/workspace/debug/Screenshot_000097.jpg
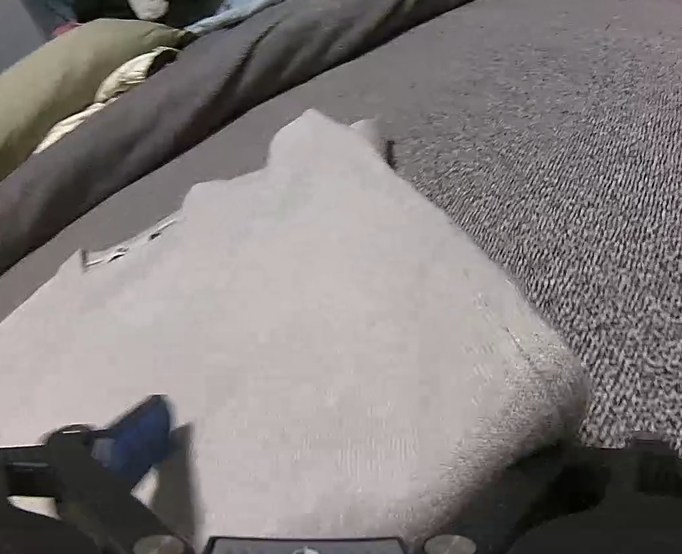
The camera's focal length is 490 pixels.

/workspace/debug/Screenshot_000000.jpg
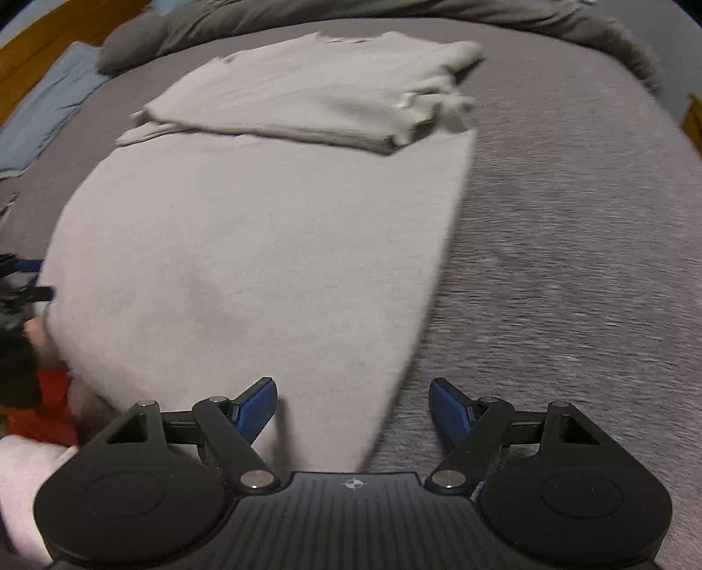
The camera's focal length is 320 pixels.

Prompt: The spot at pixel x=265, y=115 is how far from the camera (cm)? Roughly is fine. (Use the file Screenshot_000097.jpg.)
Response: 55 centimetres.

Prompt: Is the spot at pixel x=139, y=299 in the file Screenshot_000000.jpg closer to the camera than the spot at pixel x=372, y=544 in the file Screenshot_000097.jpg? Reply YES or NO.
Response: NO.

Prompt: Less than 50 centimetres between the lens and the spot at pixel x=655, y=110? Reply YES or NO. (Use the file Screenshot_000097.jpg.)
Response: YES.

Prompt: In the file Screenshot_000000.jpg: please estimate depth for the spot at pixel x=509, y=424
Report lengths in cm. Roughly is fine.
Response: 8 centimetres.

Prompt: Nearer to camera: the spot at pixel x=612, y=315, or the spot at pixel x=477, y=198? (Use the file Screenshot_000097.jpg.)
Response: The spot at pixel x=612, y=315.

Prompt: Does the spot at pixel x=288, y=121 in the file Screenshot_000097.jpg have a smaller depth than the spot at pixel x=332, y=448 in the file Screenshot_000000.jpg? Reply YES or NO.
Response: NO.

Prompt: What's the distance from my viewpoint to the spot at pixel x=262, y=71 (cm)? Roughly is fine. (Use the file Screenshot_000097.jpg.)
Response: 59 centimetres.

